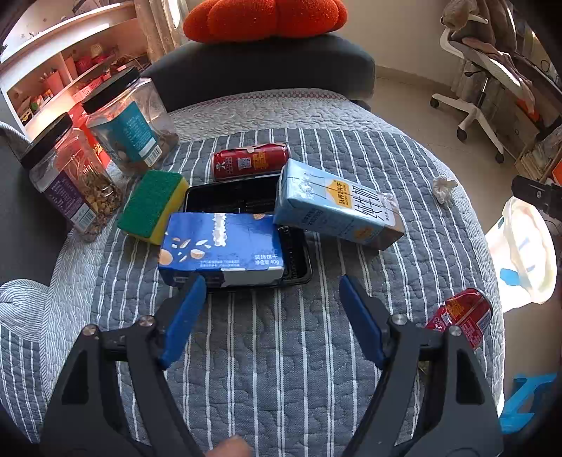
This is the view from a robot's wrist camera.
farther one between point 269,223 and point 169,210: Point 169,210.
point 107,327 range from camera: 17.2 cm.
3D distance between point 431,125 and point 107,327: 128.2 cm.
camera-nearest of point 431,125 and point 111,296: Point 111,296.
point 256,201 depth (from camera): 23.0 cm.
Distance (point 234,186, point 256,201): 2.8 cm.
